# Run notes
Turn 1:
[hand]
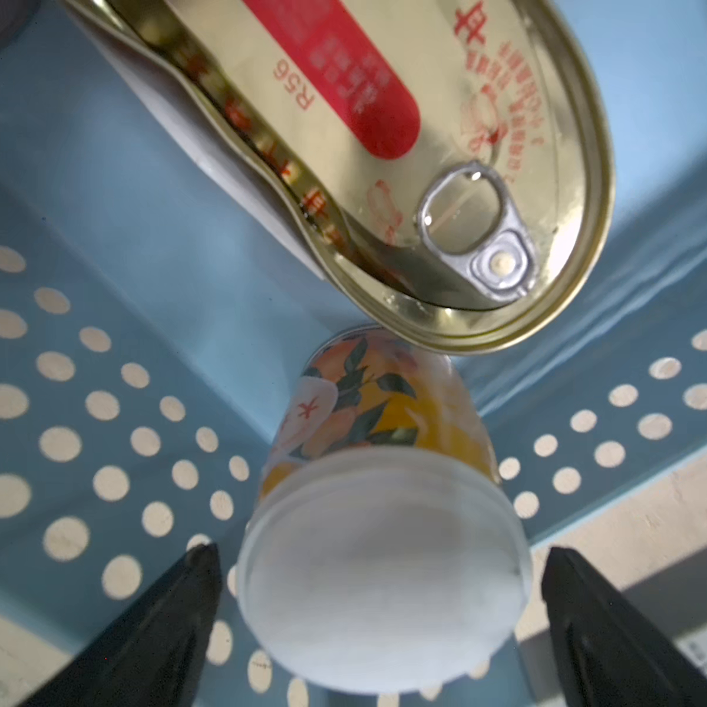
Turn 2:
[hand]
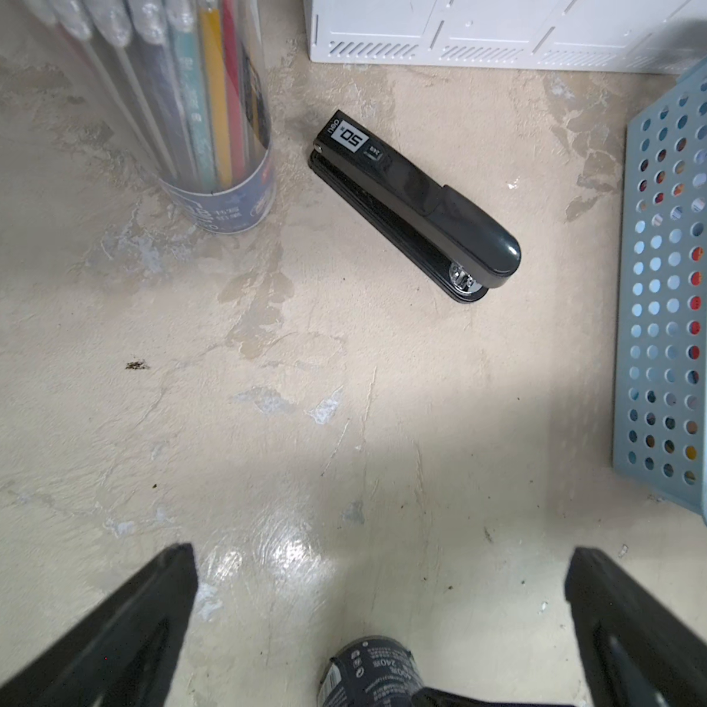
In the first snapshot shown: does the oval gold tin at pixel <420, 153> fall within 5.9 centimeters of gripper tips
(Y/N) N
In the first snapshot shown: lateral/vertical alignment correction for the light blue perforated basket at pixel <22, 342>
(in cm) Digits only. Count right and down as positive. (-8.8, -4.5)
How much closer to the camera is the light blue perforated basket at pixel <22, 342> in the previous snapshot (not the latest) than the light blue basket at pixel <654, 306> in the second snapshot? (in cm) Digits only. 19.2
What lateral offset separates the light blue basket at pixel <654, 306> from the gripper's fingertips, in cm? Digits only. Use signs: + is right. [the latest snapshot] 19.5
